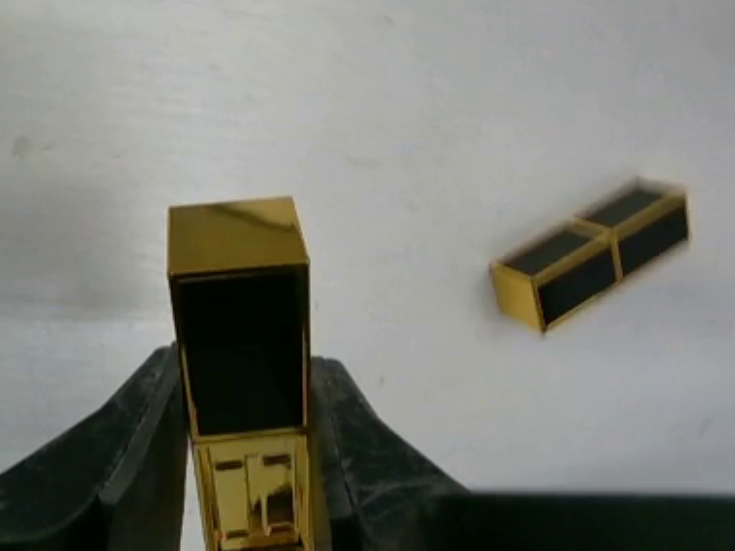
the spot at pixel x=353, y=140 z-depth: 9.5 inches
the spot at pixel x=353, y=410 z-depth: 4.4 inches
the spot at pixel x=369, y=55 z-depth: 9.2 inches
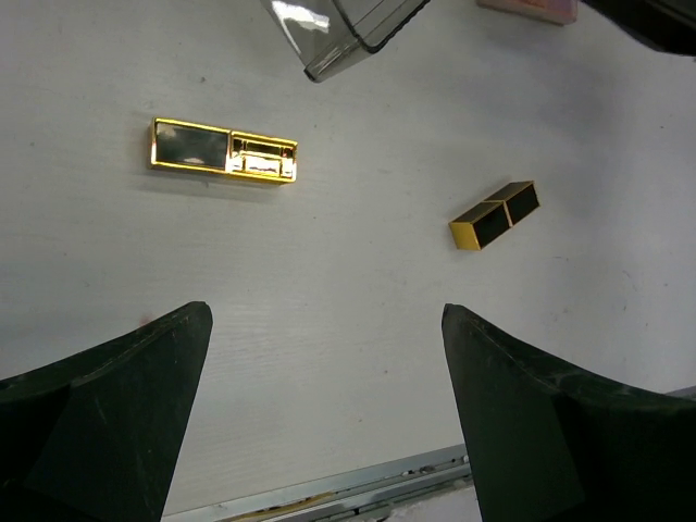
the spot at pixel x=200, y=78 z-depth: 9.0 inches
the spot at pixel x=537, y=288 z-depth: 14.7 inches
the spot at pixel x=75, y=44 z-depth: 7.9 inches
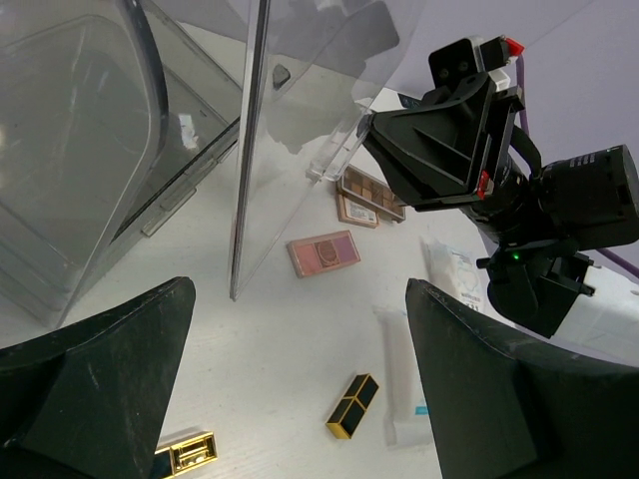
the spot at pixel x=404, y=353 z-depth: 21.0 inches
the spot at pixel x=403, y=62 z-depth: 27.7 inches
the spot at pixel x=24, y=305 z-depth: 11.9 inches
